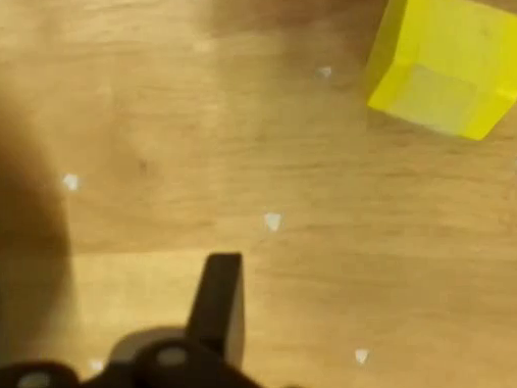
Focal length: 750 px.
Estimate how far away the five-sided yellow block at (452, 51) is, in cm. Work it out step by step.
Actual span ≈ 4.1 cm
Edge pixels: (427, 128), (470, 0)
Span in the image = √((470 − 427)² + (128 − 0)²) = 135 px
Distance = focal length × actual span ÷ span in the image = 750 × 4.1 ÷ 135 = 22.8 cm
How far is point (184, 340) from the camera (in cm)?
11.8
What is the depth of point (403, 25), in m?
0.218
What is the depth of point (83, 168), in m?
0.264
